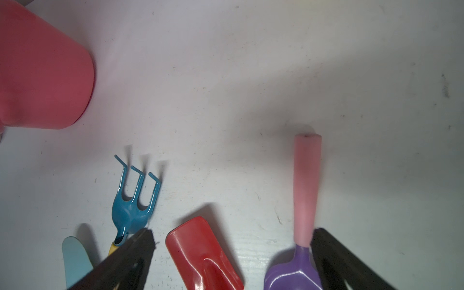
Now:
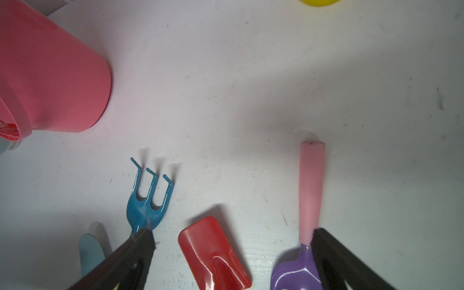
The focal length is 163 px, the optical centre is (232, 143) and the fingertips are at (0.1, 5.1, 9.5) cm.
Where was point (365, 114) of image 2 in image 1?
[364, 104]
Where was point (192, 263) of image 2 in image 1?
[181, 265]
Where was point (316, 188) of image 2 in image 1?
[311, 184]
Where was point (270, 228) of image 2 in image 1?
[263, 227]
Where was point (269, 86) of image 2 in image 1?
[262, 76]
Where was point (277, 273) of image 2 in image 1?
[271, 275]
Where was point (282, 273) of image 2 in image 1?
[277, 275]
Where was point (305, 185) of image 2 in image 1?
[300, 182]
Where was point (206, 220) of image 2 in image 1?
[195, 220]
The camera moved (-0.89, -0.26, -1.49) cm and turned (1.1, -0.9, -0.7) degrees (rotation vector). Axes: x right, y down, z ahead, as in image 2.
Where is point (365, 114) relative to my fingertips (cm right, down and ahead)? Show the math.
In image 1: (364, 104)
Lens distortion: small
Corrected for the turn = (364, 104) rotated by (-1.1, 0.9, 0.7) degrees = (368, 108)
Shift in y = 108 - 114 = -6 px, too small to triangulate
Estimated depth ~ 18.0 cm
Right of the camera ~ 14.6 cm
Down from the camera ~ -3.0 cm
Offset = (right, down, depth) - fingertips = (14.6, -3.0, 18.0) - (0.1, 5.1, 9.5) = (14.5, -8.1, 8.5) cm
Between the fingers? no
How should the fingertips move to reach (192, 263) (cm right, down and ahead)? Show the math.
In image 1: (181, 265)
Lens distortion: small
Corrected for the turn = (181, 265) rotated by (-1.1, 0.9, 0.7) degrees = (182, 269)
Shift in x = 182 - 192 = -10 px
Pixels from centre = 182 - 232 = -50 px
Depth = (focal length * move right - pixels from centre * move ahead) / shift = (163 * (-0.89) - (-50) * (-1.49)) / (-10) = (-145.07 - 74.5) / (-10) = -219.57 / (-10) = 22.0 cm
Right of the camera ~ -5.4 cm
Down from the camera ~ 15.1 cm
Offset = (right, down, depth) - fingertips = (-5.4, 15.1, 22.0) - (0.1, 5.1, 9.5) = (-5.5, 10.0, 12.5) cm
Between the fingers? no
